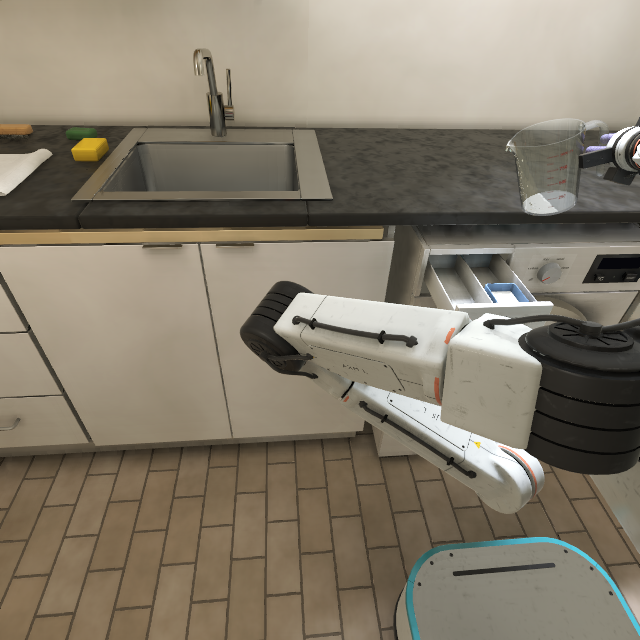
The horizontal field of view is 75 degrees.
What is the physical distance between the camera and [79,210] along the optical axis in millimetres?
847

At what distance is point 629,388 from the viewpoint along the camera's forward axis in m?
0.308

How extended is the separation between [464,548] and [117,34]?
163.3 centimetres

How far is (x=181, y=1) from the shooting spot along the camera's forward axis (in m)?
1.121

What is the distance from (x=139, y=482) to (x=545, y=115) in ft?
5.997

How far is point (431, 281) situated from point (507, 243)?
202 mm

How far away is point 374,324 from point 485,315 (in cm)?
11.8

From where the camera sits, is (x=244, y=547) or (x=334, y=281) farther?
(x=244, y=547)

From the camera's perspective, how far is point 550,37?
1.251m

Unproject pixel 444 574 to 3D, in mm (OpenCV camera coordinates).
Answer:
(288, 589, 962)

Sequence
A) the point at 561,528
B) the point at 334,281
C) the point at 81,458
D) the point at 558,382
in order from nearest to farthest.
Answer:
the point at 558,382, the point at 334,281, the point at 561,528, the point at 81,458

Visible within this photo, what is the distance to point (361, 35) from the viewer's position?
1206mm

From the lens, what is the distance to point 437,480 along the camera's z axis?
4.666 ft

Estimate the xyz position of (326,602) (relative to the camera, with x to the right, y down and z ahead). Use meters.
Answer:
(0.018, 0.771, 1.135)

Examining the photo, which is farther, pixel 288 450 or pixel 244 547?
pixel 288 450

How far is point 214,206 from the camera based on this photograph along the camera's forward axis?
2.889ft

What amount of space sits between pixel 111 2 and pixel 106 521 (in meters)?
1.480

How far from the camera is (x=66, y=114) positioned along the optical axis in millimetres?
1269

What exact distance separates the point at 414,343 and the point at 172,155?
1063 mm

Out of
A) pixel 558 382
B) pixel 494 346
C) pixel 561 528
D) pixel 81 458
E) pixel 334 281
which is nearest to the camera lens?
pixel 558 382

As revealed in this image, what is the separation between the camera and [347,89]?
50.90 inches

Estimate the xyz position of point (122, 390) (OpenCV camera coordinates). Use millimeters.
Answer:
(-544, 194, 1146)
